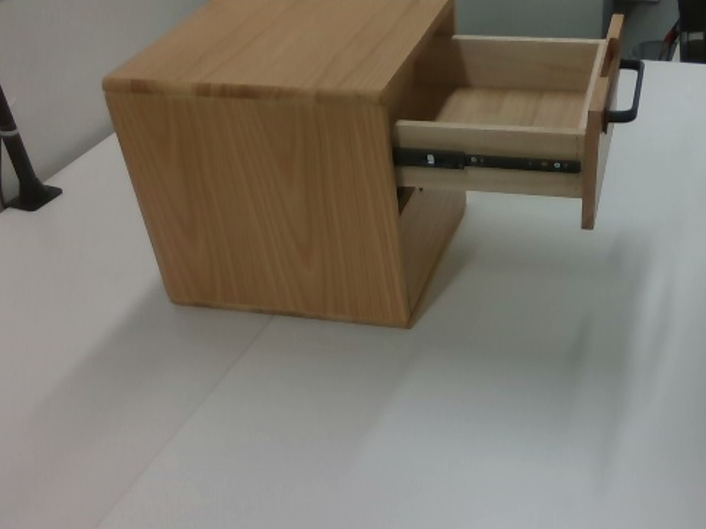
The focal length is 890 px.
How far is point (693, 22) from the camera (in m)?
0.983
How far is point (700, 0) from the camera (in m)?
0.944
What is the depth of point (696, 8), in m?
0.955
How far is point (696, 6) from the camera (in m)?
0.953
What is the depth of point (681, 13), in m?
0.968
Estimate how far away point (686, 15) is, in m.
0.968
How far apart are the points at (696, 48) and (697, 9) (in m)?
0.068
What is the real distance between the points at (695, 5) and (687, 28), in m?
0.037
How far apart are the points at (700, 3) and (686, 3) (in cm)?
1.5
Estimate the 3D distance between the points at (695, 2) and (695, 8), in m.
0.011
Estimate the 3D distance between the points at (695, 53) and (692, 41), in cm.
1.4
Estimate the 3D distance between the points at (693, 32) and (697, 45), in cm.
1.7
